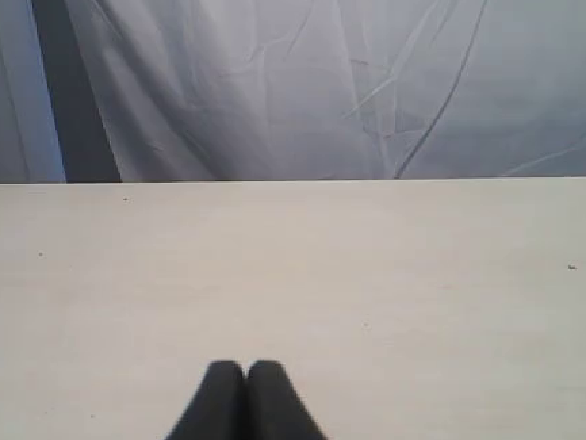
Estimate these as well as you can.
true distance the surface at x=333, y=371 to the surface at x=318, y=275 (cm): 11.4
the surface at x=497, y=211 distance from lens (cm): 61.9
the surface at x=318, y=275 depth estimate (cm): 52.2
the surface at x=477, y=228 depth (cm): 59.2
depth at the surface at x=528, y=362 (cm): 43.1
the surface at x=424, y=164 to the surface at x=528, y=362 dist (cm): 41.6
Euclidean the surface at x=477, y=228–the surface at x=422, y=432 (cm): 25.7
